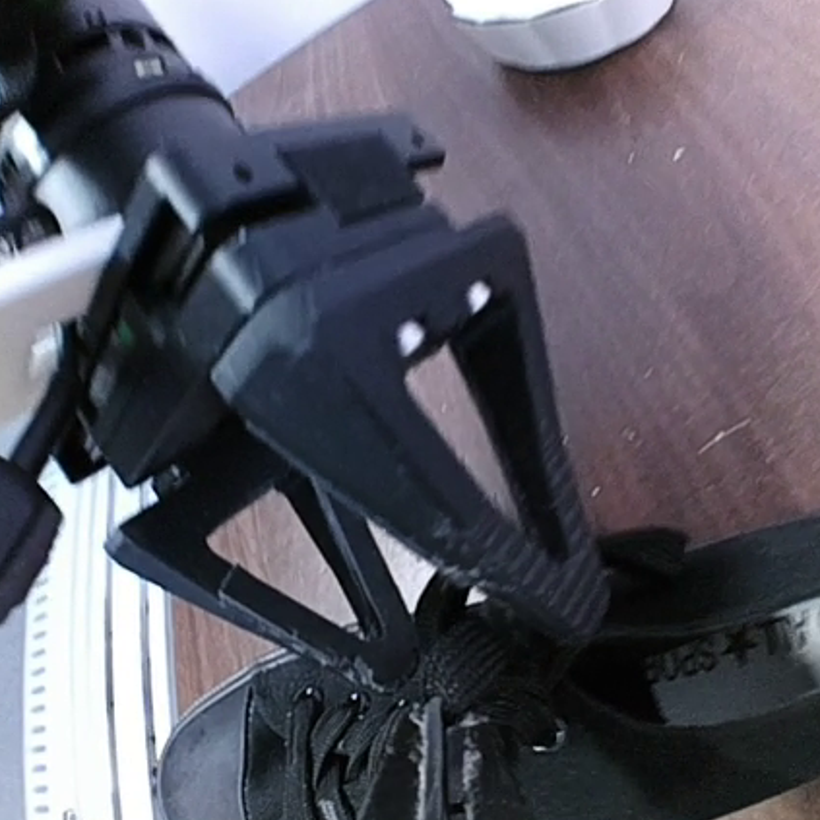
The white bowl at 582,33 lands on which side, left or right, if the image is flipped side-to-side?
left

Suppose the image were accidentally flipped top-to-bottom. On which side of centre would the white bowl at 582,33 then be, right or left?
right

